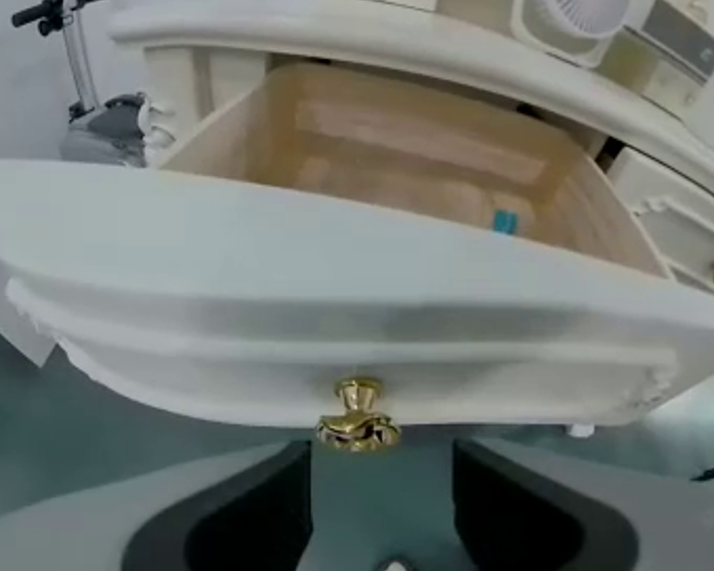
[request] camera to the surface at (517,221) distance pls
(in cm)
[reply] Close to 29.8 centimeters.
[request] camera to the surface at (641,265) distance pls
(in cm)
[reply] Close to 16.5 centimeters.
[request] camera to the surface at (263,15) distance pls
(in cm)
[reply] Close to 19.5 centimeters.
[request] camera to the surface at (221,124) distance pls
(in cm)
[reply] Close to 20.0 centimeters.
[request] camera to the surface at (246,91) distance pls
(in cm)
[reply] Close to 22.5 centimeters.
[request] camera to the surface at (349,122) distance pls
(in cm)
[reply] Close to 29.7 centimeters.
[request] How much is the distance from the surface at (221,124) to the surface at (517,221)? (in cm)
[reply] 28.1 centimeters
